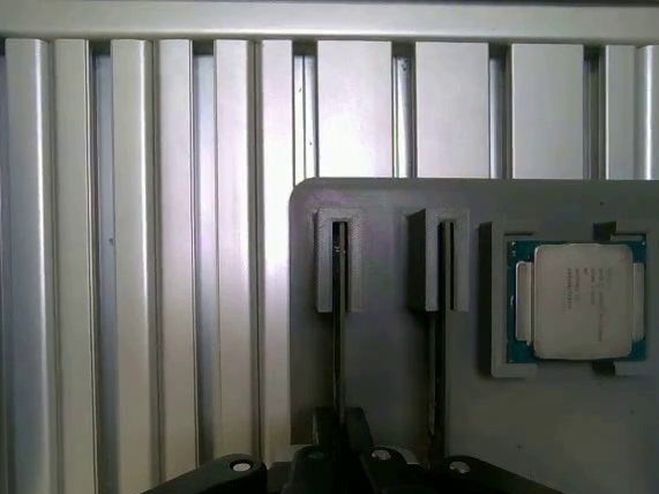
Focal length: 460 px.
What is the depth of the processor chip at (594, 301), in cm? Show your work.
Real span ≈ 5.0 cm
Endpoints: (510, 301), (643, 301)
Span in the image = 643 − 510 = 133 px
Depth = focal length × real span / span in the image = 460 × 5.0 / 133 = 17.3 cm
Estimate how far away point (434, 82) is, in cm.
18.2
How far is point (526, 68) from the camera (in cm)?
18.4
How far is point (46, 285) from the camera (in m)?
0.177
